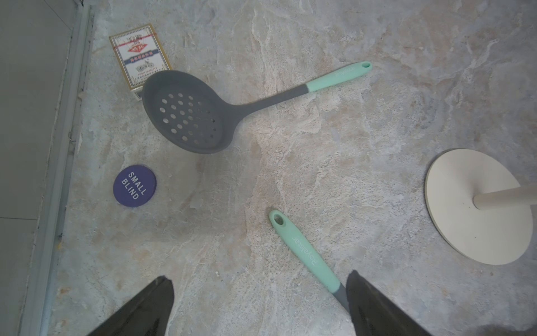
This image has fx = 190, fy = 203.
How much distance separates the camera from the mint handle near 355,70? A rough figure will do.
Answer:
27 centimeters.
Can you estimate how wide the purple disc actually is? A rough figure will do.
Answer:
5 centimeters.
Please report the distance between the lens and the purple disc. A rough figure will do.
Answer:
22 centimeters.
